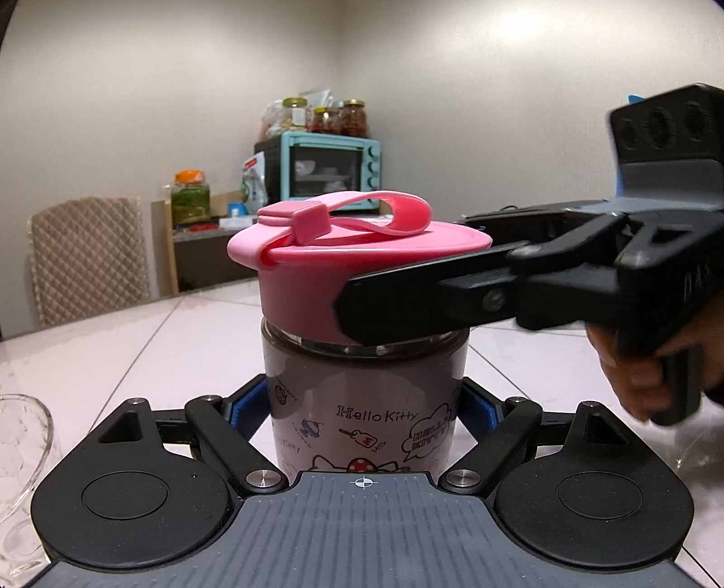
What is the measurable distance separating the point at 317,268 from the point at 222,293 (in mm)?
487

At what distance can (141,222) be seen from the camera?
0.925 metres

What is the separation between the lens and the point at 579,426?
7.5 centimetres

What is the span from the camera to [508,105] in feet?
2.934

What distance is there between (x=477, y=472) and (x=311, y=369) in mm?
53

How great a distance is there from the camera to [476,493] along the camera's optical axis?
0.199ft

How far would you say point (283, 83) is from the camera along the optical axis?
122.0 cm

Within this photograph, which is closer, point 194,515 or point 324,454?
point 194,515

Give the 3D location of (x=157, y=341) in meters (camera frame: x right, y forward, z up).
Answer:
(-0.243, 0.348, -0.051)

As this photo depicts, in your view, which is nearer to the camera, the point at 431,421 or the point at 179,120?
the point at 431,421

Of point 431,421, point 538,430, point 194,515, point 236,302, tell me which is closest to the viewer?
point 194,515

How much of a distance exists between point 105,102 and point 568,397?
145.1 cm

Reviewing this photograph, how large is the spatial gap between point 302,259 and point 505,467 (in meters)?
0.073

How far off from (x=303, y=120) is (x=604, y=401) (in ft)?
3.885

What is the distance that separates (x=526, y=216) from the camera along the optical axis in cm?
15.3

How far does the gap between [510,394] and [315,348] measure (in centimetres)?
23.2

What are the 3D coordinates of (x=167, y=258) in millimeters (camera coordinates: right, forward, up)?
(-621, 949, 128)

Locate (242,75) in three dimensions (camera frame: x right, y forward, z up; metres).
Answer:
(-0.489, 1.100, 0.907)

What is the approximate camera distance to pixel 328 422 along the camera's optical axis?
9.9cm

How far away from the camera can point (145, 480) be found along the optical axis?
55 mm

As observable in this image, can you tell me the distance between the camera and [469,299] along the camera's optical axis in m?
0.080

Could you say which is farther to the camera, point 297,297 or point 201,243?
point 201,243

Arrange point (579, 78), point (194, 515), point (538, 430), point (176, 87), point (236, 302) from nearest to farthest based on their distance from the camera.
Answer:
point (194, 515) → point (538, 430) → point (236, 302) → point (579, 78) → point (176, 87)
